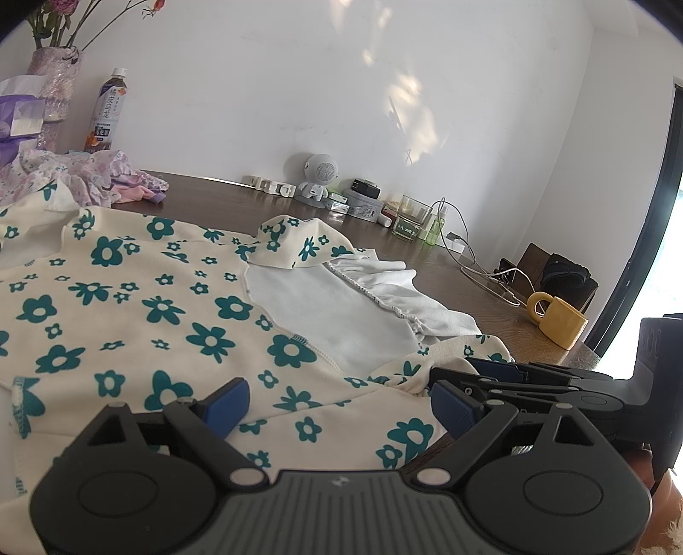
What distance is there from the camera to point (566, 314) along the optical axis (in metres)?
0.527

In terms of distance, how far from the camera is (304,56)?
0.569 m

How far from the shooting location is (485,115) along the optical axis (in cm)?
92.0

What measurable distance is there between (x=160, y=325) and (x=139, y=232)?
14.5cm

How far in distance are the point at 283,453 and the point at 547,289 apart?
132.7 cm

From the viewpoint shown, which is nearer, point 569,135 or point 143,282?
point 143,282

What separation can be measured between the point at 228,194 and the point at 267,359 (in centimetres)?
47.6

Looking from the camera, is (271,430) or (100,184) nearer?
(271,430)

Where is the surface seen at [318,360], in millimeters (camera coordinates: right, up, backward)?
(-15, -33, -204)

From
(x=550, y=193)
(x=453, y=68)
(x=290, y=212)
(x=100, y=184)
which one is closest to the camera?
(x=100, y=184)

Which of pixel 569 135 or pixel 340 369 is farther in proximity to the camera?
pixel 569 135

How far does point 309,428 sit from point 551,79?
173.1cm

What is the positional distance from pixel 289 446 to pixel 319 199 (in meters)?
0.702

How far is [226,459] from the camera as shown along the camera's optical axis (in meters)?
0.065

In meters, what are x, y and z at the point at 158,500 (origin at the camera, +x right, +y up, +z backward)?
(-0.036, -0.037, -0.046)

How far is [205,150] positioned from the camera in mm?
603

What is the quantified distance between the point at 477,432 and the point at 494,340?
24.6cm

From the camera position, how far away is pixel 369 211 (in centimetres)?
83.3

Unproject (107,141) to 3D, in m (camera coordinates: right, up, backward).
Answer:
(-0.454, 0.326, -0.425)

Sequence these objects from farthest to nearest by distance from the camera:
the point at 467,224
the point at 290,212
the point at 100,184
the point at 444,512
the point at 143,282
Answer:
the point at 467,224
the point at 290,212
the point at 100,184
the point at 143,282
the point at 444,512

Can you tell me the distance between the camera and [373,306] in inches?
12.89

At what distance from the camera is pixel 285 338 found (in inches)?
8.42

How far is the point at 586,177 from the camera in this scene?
1178 millimetres
